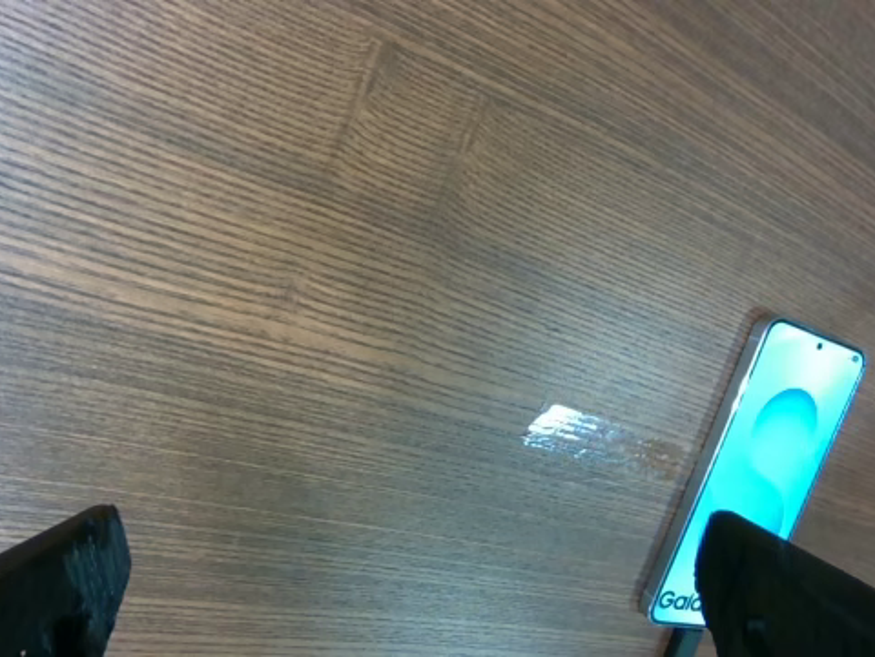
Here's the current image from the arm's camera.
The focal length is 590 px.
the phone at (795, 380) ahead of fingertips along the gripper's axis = 151 mm.
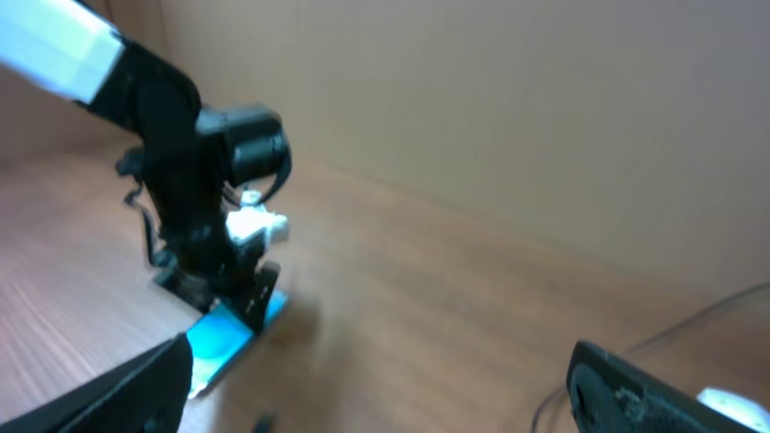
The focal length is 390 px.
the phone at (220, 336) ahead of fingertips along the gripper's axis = 249 mm.
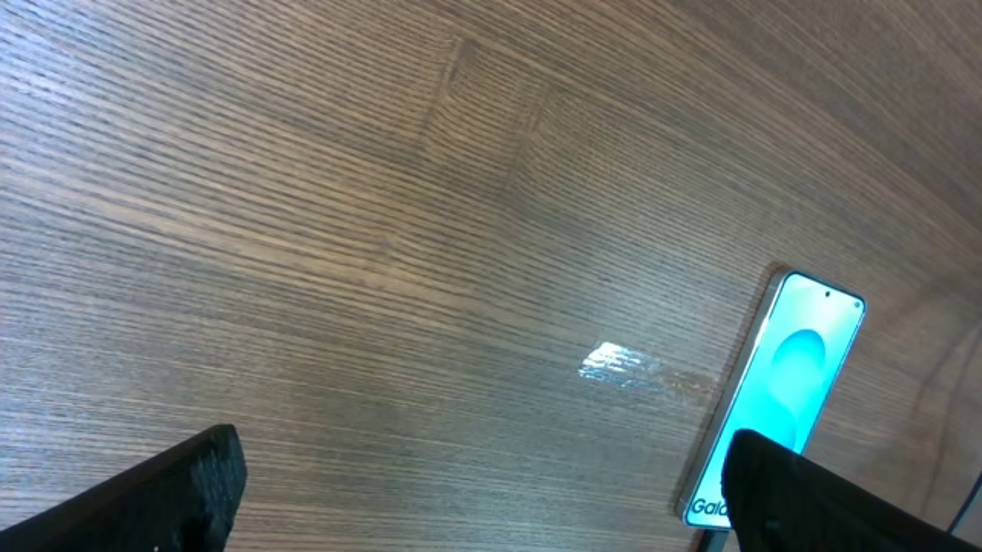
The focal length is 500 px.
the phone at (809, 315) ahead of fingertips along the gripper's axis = 153 mm.
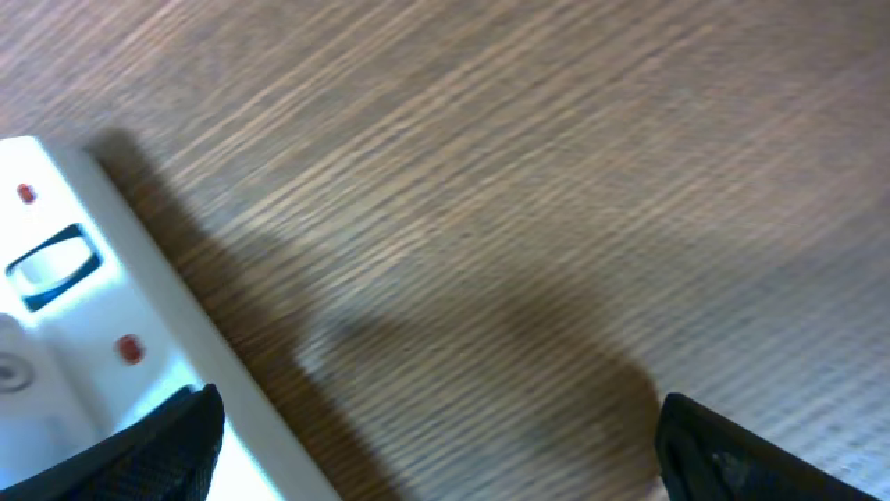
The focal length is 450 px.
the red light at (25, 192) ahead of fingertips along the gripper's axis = 40 mm.
